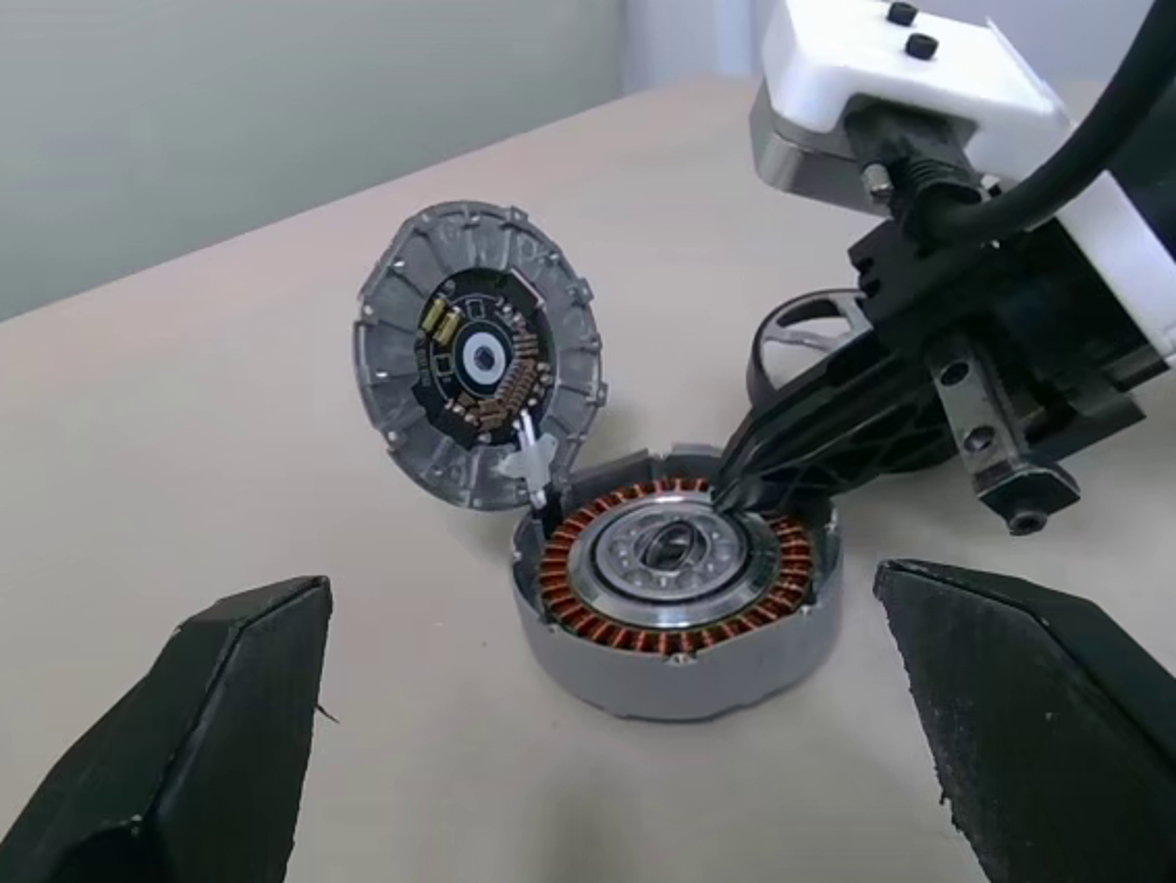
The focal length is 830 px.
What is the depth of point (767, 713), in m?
0.188
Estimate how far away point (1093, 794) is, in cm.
6.6
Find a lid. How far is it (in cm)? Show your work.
Pixel: (476, 337)
Opposite edges: (457, 201), (497, 508)
Span in the image = √((497 − 457)² + (508 − 201)²) = 310 px
Physical span ≈ 7.9 cm
Distance = focal length × physical span / span in the image = 830 × 7.9 / 310 = 21.2 cm
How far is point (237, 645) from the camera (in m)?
0.076
